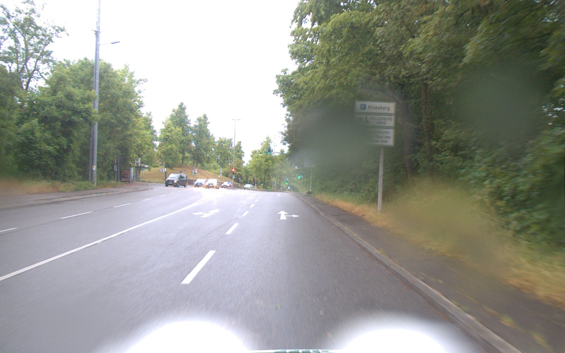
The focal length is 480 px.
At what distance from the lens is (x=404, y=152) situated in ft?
66.2

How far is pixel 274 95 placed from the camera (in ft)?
76.6

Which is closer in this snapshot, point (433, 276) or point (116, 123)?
point (433, 276)

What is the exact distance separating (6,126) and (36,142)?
4.16 meters

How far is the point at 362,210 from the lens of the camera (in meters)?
18.6

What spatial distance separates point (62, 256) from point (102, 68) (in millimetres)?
37229

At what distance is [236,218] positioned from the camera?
56.8 ft

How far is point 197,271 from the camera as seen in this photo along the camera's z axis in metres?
7.58

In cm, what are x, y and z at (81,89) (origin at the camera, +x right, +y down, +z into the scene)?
(-1847, -723, 4276)

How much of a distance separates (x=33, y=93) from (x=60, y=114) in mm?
2298

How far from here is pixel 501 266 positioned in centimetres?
707

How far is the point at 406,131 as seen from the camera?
19884mm

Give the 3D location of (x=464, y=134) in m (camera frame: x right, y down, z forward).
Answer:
(4.78, -1.00, 12.80)

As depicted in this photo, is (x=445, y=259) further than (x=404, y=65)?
No

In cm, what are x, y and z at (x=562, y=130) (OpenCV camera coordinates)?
(469, -70, 809)

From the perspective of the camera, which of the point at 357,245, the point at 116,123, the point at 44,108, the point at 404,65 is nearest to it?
the point at 357,245

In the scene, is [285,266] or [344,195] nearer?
[285,266]

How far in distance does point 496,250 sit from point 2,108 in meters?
27.6

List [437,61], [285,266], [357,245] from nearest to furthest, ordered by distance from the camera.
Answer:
[285,266]
[357,245]
[437,61]

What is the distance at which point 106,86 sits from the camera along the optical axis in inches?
1699

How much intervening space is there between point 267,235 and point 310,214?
837 centimetres

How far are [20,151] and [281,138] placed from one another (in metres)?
20.6

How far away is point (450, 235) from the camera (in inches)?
373
